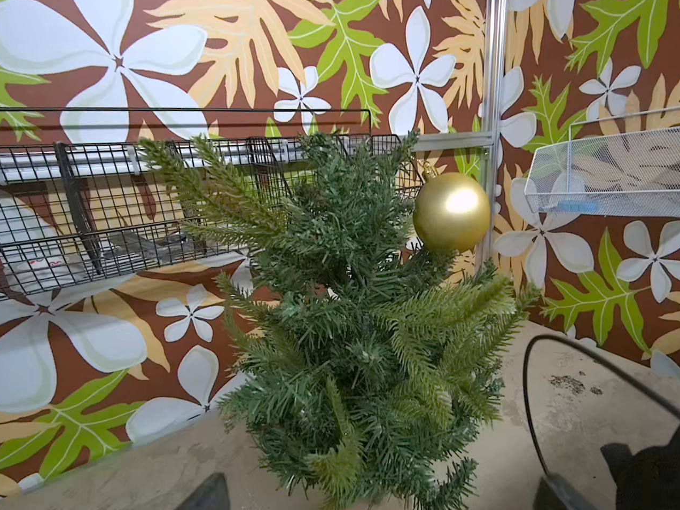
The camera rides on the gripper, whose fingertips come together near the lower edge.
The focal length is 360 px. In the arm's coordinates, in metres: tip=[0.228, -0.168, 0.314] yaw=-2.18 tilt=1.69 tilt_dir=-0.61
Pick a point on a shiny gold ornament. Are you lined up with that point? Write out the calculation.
Shiny gold ornament: pixel (452, 204)
Spot straight below the gripper: below the image
Gap right in the image: about 0.050 m
Gap up in the image: about 0.186 m
Image right, in the arm's axes = (cos(yaw), sin(yaw)) = (cos(-2.18), sin(-2.18)) = (-0.572, -0.820)
Image up, in the arm's axes = (-sin(yaw), cos(yaw)) = (0.820, -0.572)
Move = gap right * image right + gap up * image up = 0.050 * (-0.572, -0.820) + 0.186 * (0.820, -0.572) = (0.124, -0.147) m
Target = tip + move = (0.228, -0.168) + (0.124, -0.147) = (0.352, -0.315) m
Length of the move = sqrt(0.124^2 + (-0.147)^2) = 0.192 m
Lined up (within 0.02 m)? 0.192 >= 0.02, so no
